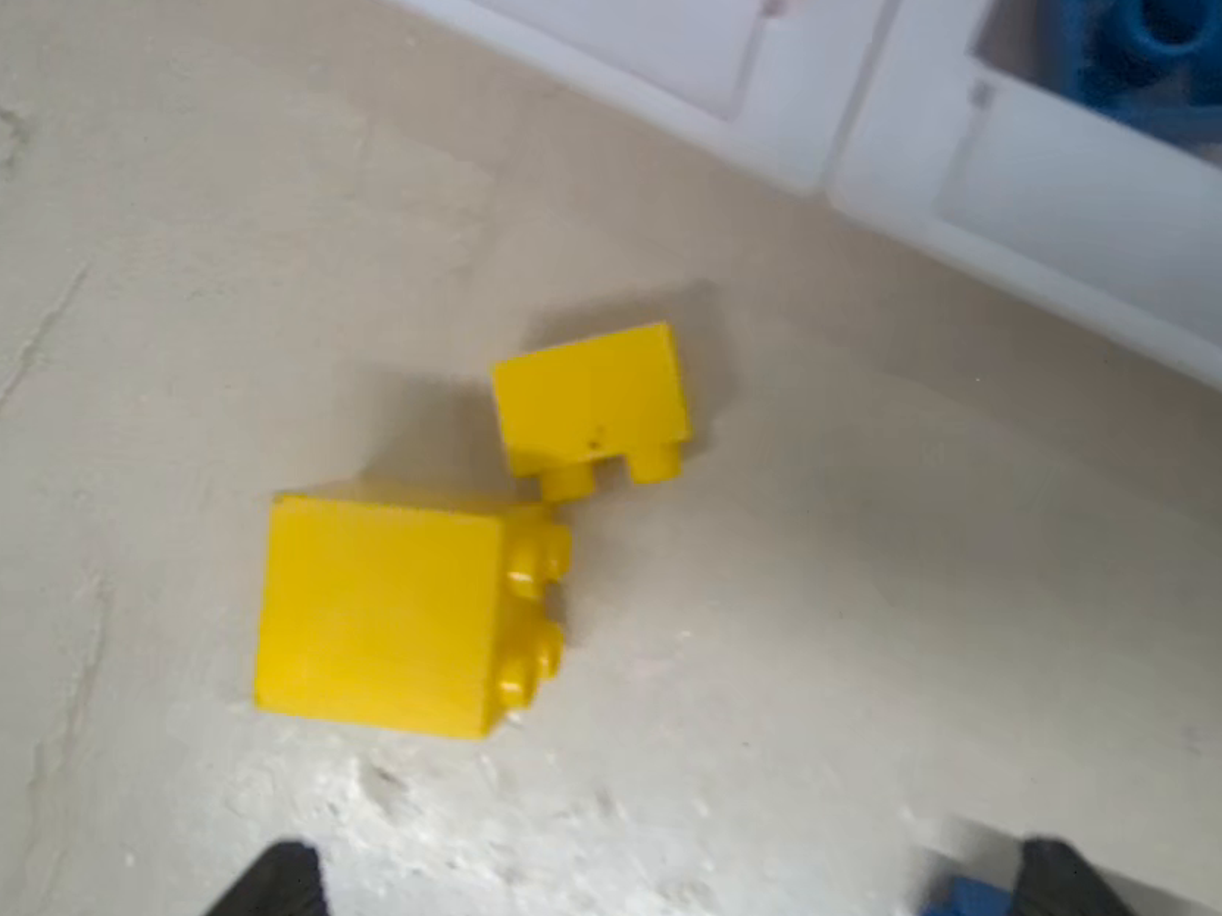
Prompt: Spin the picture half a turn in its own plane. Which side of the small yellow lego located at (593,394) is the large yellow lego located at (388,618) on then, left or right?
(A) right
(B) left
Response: A

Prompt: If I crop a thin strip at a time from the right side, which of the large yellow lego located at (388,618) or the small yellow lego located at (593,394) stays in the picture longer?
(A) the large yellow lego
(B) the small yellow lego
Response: A

